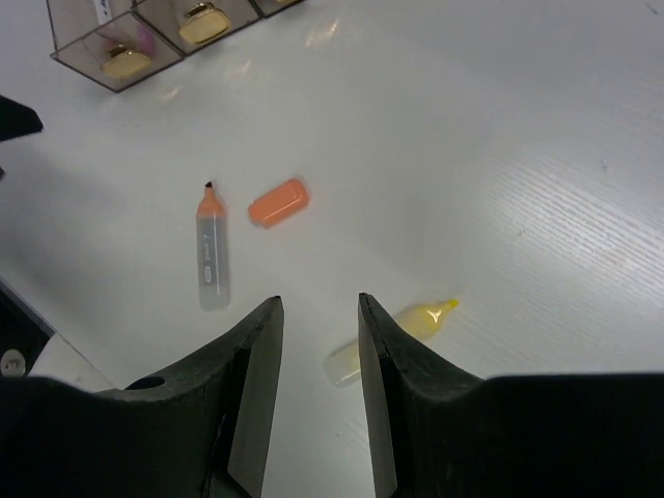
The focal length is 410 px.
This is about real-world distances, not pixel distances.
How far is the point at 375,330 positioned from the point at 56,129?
42.0 cm

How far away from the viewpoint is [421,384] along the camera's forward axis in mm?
71

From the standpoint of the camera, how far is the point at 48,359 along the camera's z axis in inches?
14.49

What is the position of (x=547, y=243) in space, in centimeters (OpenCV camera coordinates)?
(14.1, -0.6, 26.9)

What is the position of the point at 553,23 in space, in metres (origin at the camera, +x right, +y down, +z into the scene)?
(0.152, -0.158, 0.281)

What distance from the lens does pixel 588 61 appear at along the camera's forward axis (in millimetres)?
273

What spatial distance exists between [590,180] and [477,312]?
114 mm

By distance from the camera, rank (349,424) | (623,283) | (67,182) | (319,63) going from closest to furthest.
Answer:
(623,283) < (349,424) < (319,63) < (67,182)

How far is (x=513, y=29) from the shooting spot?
287 mm

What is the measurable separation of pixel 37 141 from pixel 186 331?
248mm

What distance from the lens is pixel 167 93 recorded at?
1.184 ft

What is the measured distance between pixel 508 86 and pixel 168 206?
0.925 ft

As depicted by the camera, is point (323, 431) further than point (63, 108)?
No

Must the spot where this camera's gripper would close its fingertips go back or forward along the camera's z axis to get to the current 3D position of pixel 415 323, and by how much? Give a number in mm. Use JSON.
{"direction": "forward", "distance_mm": 128}

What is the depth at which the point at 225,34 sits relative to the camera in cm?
35.0

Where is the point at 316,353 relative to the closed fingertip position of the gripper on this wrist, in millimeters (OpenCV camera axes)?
(-7, 56, 155)

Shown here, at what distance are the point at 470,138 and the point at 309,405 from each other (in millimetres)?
225

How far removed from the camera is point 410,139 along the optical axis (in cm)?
30.0

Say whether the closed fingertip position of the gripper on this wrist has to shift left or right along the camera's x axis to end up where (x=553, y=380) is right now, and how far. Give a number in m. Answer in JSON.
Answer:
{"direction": "right", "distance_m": 0.024}

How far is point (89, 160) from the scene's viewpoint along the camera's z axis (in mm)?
376

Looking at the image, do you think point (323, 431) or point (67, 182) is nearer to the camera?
point (323, 431)

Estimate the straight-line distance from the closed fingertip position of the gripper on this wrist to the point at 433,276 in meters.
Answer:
0.16

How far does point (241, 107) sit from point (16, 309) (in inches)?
11.10

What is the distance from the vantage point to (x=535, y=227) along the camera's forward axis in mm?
272

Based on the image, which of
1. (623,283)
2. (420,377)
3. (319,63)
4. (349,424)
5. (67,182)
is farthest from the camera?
(67,182)

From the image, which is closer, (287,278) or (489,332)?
(489,332)

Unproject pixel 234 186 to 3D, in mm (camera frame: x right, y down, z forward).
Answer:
(-81, -54, 334)
